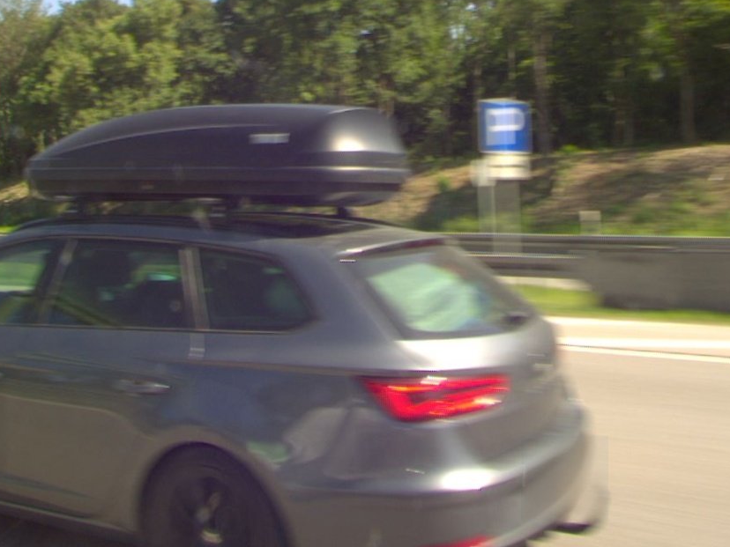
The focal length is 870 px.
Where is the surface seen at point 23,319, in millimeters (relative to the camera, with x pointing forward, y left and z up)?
(4072, 1625, -208)

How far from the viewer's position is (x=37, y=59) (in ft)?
228

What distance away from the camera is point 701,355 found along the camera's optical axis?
8910 mm

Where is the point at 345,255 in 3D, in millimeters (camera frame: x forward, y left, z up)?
(3050, 74, 61)

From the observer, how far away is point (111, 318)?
346cm

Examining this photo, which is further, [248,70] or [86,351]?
[248,70]

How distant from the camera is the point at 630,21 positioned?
3513cm

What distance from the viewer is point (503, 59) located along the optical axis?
65141 mm

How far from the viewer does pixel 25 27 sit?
7462 centimetres

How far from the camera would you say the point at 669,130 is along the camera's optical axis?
4538cm

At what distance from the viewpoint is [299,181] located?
322 cm

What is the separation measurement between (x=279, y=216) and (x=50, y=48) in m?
62.2

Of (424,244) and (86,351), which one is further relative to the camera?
(86,351)

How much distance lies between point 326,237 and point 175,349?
0.70 meters

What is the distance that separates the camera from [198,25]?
169ft

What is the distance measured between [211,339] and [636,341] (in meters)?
7.47

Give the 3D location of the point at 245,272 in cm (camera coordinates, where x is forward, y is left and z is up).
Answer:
(320, 45, 0)

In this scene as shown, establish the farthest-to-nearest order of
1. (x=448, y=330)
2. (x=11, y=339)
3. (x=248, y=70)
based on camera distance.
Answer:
(x=248, y=70) → (x=11, y=339) → (x=448, y=330)

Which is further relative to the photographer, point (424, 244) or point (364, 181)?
point (364, 181)

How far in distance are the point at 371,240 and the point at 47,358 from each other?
4.75ft

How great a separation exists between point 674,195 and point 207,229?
1156 inches

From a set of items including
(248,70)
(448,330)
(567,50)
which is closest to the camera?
(448,330)

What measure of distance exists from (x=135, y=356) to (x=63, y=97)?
49.4 m
